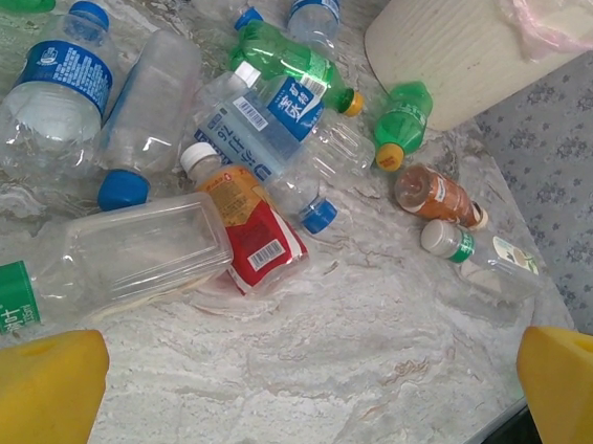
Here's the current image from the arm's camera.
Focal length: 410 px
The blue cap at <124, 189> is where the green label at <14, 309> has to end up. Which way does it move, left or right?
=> Right.
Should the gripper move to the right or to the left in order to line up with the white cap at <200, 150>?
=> Left.
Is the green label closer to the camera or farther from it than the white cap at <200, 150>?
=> Closer.
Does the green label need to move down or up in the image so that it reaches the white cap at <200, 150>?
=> Up.
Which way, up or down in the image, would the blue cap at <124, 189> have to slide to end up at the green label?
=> Down.
